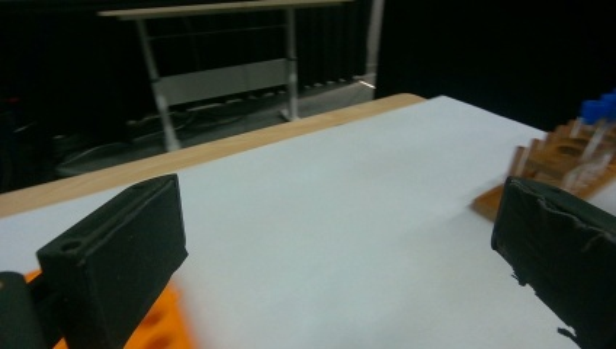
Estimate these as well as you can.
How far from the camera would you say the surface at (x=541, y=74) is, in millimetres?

919 mm.

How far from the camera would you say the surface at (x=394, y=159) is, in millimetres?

457 mm.

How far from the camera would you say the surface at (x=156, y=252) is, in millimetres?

75 mm.

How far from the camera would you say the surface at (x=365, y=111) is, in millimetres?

655 mm.

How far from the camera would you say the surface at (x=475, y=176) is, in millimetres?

418 mm.

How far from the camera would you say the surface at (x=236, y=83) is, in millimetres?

1832 mm.

